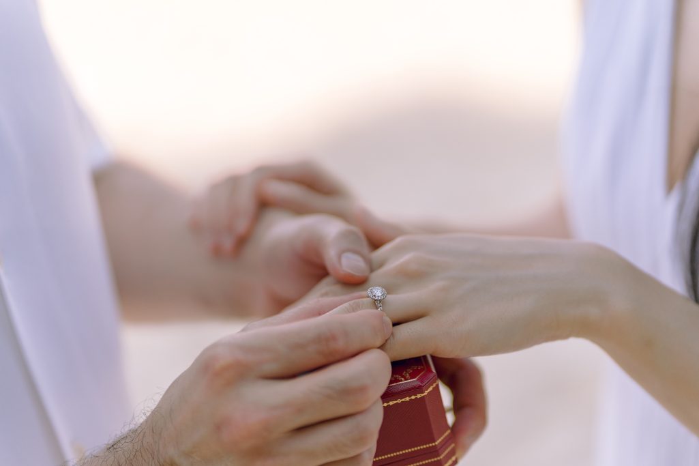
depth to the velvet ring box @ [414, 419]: 0.578 metres
